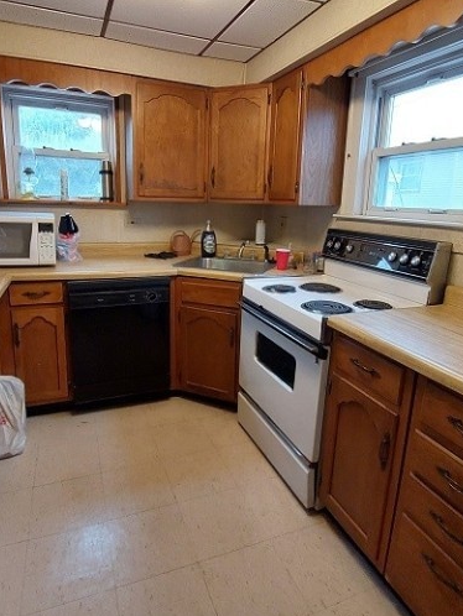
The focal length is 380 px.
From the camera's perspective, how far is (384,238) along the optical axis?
1.99 m

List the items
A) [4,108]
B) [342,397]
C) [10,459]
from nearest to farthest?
[342,397] → [10,459] → [4,108]

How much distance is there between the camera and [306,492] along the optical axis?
1.75m

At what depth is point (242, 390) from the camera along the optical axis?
2329 millimetres

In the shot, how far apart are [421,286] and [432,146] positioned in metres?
0.70

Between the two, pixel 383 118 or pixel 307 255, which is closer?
pixel 383 118

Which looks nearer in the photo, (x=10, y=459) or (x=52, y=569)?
(x=52, y=569)

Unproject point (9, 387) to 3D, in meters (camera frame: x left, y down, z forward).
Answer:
(1.16, 0.40, 1.99)

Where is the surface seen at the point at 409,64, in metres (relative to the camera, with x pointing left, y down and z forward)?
(-0.89, -1.23, 1.86)

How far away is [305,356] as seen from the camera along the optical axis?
1.66 m

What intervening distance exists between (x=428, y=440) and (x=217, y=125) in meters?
2.28

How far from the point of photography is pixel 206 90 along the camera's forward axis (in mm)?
2546

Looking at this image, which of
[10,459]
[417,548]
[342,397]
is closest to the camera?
[417,548]

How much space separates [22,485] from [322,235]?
2.17 m

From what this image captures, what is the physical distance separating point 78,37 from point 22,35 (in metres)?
0.32

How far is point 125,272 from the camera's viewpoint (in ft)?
7.38

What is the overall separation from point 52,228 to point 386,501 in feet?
7.04

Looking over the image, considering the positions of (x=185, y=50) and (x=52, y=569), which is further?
(x=185, y=50)

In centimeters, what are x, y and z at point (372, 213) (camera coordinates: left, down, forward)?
(-81, -56, 222)

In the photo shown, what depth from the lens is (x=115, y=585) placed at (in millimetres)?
1412

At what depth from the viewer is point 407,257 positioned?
71.4 inches

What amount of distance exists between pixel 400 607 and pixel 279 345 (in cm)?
101

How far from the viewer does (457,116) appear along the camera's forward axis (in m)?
1.72
